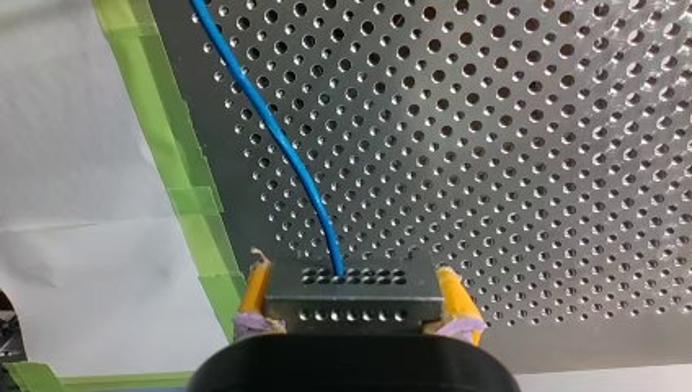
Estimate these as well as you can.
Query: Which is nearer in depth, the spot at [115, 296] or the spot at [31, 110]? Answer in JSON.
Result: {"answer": "spot at [31, 110]"}
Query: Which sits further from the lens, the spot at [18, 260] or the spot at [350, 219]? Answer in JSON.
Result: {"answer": "spot at [18, 260]"}
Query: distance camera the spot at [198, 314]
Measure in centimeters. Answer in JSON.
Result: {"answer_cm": 48.4}
